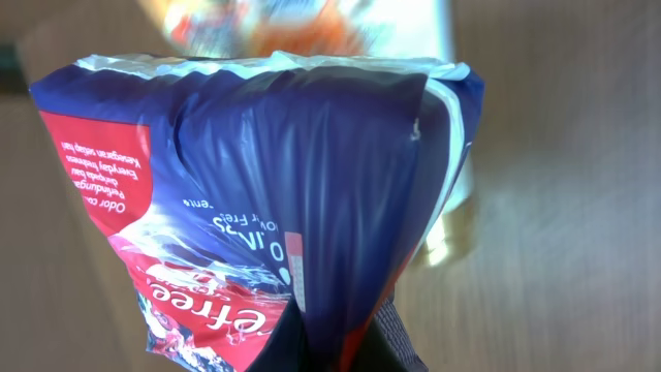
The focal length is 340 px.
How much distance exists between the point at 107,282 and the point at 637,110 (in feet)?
1.68

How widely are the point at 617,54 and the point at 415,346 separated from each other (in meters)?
0.21

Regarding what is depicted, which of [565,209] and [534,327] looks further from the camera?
[534,327]

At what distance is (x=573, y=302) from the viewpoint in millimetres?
183

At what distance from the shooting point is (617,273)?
0.560 feet

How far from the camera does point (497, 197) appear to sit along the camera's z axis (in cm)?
18.7

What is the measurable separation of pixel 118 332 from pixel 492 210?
476mm

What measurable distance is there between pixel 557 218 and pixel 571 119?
0.05m

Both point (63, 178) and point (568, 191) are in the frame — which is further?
point (63, 178)

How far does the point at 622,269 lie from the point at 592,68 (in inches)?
4.01

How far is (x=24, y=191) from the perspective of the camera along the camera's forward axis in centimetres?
37.3

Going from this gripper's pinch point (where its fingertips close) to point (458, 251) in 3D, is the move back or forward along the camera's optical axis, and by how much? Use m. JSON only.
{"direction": "forward", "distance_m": 0.111}

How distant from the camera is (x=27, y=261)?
0.37m

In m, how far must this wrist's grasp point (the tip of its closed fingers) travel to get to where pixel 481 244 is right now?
0.14

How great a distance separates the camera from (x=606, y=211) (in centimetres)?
16.6

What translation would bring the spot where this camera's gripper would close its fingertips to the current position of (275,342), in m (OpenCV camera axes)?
(-0.010, -0.005, -0.031)

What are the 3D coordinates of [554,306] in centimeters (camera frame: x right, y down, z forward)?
(12.9, 6.9, 18.9)

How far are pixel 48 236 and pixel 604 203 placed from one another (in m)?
0.52

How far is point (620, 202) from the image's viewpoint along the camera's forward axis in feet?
0.53

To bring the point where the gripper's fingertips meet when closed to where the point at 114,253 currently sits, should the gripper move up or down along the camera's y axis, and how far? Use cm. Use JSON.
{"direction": "down", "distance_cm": 4.6}

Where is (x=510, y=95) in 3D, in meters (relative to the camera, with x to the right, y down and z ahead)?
(0.095, -0.046, 0.172)

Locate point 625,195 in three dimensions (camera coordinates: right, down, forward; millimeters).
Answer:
(144, 5, 161)

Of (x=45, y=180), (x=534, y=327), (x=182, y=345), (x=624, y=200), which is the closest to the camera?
(x=182, y=345)

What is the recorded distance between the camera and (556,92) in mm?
163

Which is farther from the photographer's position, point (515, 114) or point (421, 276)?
point (421, 276)

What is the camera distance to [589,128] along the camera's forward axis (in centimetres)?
16.0

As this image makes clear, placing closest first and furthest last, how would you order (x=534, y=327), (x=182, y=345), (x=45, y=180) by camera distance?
(x=182, y=345) < (x=534, y=327) < (x=45, y=180)
